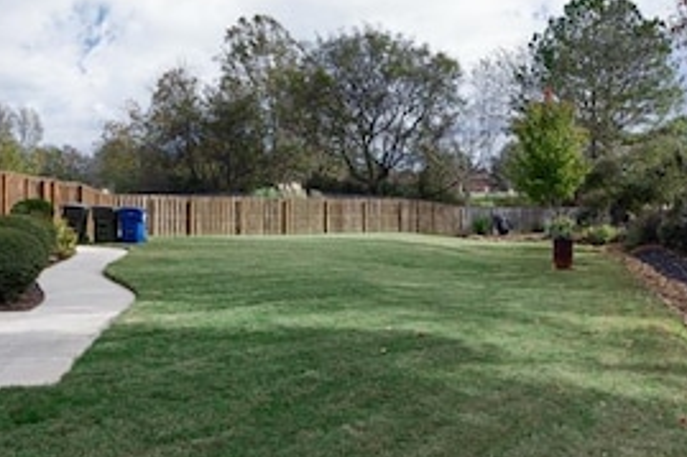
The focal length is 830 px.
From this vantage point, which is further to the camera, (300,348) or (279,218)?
(279,218)

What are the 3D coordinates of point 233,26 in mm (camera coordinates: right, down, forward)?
(-5039, -9393, 38243)

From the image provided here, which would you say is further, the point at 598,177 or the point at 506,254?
the point at 598,177

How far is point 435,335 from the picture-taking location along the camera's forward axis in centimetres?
740

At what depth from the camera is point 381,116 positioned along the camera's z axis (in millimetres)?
38986

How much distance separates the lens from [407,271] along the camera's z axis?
13950 mm

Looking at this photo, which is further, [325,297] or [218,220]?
[218,220]

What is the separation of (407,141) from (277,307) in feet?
100

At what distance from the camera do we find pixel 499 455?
4170mm

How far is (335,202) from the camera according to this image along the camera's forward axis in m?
31.5

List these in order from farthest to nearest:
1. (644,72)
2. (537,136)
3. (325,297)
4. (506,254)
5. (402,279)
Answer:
1. (644,72)
2. (537,136)
3. (506,254)
4. (402,279)
5. (325,297)

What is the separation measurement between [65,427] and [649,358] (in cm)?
460

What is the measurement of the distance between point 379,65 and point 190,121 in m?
9.48

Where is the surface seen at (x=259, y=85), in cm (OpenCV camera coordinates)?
(-376, -650, 3735)

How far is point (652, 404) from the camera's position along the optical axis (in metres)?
5.24

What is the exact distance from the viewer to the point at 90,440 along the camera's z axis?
4.39m

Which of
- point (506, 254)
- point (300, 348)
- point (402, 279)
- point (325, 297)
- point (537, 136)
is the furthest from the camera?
point (537, 136)

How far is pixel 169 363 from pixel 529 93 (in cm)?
3470

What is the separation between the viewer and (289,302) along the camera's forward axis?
31.1 feet

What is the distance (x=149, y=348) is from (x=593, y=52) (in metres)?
34.7

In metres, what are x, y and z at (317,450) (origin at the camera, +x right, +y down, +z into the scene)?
(-0.12, 1.11, 4.18)

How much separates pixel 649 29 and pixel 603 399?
3515 centimetres

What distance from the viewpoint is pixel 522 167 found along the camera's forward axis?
24739mm
